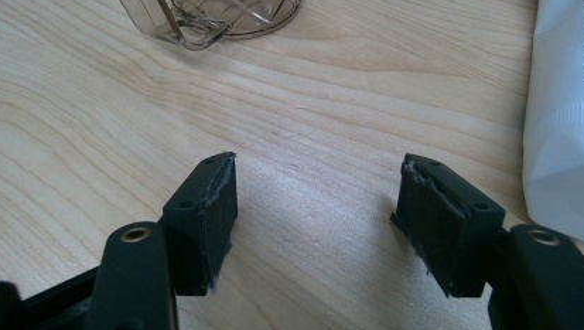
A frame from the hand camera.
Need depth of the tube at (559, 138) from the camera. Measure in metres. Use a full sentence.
The tube at (559, 138) is at a depth of 0.088 metres.
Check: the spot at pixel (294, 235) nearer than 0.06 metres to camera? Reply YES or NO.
NO
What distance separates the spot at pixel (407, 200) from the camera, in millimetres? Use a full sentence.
In camera coordinates, the spot at pixel (407, 200) has a depth of 88 millimetres.
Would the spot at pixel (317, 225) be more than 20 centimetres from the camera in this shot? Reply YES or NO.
NO
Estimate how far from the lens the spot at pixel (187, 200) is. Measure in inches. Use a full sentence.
From where the picture was taken, the spot at pixel (187, 200) is about 2.7 inches away.
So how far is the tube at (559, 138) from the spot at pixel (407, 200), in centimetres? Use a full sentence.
The segment joining the tube at (559, 138) and the spot at pixel (407, 200) has a length of 4.8 centimetres.
